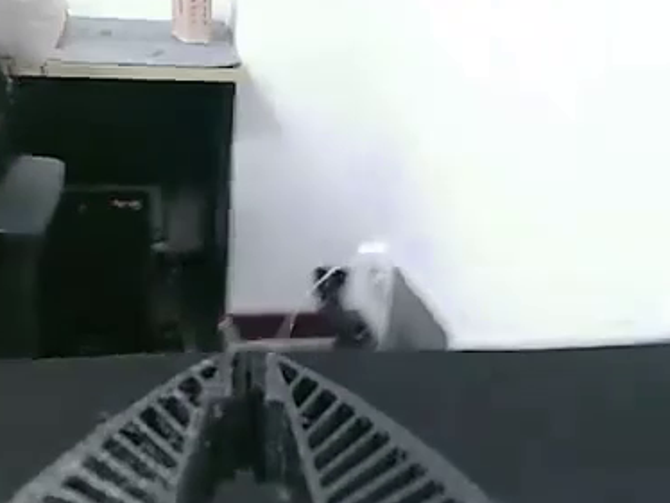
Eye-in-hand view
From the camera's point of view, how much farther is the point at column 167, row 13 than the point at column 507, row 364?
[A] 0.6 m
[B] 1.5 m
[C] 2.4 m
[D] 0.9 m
[D] 0.9 m
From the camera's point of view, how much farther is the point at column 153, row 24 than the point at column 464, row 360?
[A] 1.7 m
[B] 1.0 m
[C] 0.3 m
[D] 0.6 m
[B] 1.0 m
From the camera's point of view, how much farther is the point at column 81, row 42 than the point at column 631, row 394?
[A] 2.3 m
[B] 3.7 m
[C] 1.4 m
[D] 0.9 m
[D] 0.9 m
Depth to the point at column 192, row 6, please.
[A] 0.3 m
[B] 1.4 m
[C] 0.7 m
[B] 1.4 m
